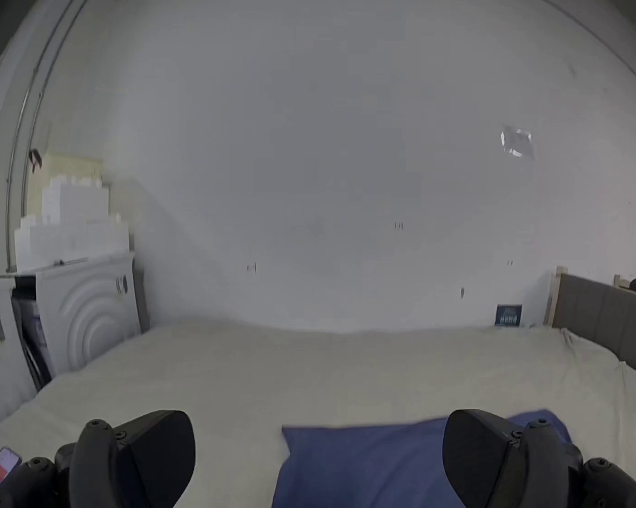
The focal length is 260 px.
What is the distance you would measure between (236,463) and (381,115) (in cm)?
129.4

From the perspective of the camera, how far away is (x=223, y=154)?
1.10 m

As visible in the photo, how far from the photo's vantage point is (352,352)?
33.55 inches

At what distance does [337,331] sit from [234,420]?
714 millimetres

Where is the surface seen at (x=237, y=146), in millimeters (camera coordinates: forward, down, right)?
(1096, -499, -360)

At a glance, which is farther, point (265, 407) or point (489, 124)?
point (489, 124)

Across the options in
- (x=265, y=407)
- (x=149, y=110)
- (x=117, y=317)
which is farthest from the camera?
(x=149, y=110)

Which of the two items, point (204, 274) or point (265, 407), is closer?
point (265, 407)

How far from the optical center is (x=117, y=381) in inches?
20.78

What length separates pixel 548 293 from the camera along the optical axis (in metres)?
1.05

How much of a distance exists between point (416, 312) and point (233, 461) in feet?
3.19

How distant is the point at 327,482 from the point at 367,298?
0.84m

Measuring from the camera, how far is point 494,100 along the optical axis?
3.272 feet

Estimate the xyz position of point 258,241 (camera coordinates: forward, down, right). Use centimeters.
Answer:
(112.3, -5.6, -26.2)

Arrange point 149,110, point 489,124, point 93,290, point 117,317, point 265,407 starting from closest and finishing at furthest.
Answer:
1. point 265,407
2. point 93,290
3. point 117,317
4. point 489,124
5. point 149,110

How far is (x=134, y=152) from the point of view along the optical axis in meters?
1.13

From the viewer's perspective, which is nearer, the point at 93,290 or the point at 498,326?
the point at 93,290

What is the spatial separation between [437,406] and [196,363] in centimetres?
70.8

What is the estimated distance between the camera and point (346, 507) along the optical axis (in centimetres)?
26.1

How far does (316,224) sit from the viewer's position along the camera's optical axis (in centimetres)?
110.2

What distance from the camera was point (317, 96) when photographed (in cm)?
105.6

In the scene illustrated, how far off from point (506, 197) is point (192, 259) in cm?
154.7

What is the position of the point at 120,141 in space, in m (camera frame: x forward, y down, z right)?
(1.127, -0.690, -1.115)
